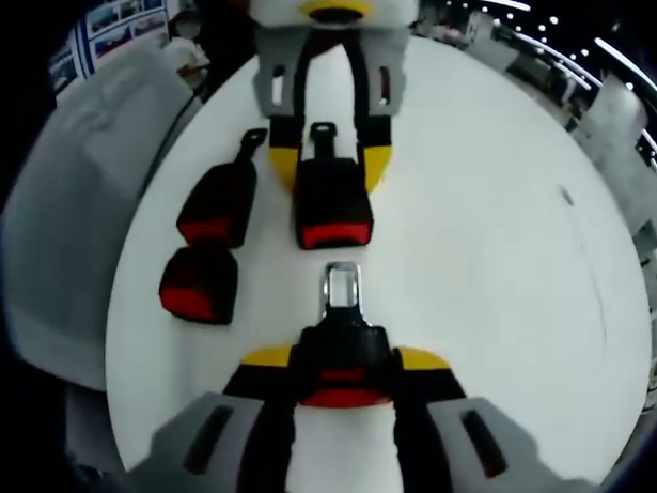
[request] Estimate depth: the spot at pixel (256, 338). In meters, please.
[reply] about 0.131 meters
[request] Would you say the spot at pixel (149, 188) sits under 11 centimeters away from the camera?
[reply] nope
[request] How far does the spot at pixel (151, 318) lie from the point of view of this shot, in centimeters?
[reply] about 13.1 centimeters
